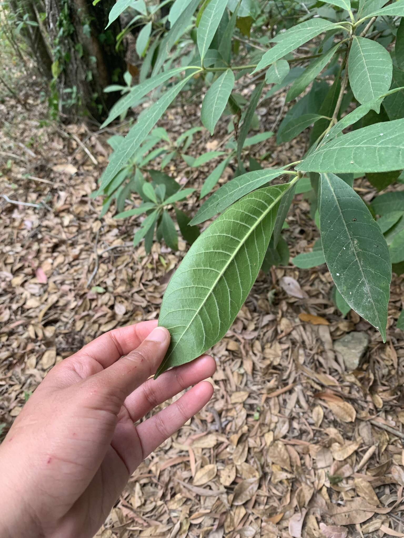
- How far does the grey stone lie from the point of view of this shot, in cm? Leave out the unit.
= 73.2
- Distance from camera to the brown leaf @ (351, 512): does it exceed 100 cm?
= No.
- How far away does the twig @ (96, 261) sit from the point where this was shot, in cm? Leave out the unit.
= 99.7
- Given the surface at (175, 444) and the green leaf @ (217, 277), return the one farther from the camera.
= surface at (175, 444)
- What's the distance between the brown leaf @ (351, 512) and the green leaf @ (217, 277), in cm? Leave out the unit.
= 45.3
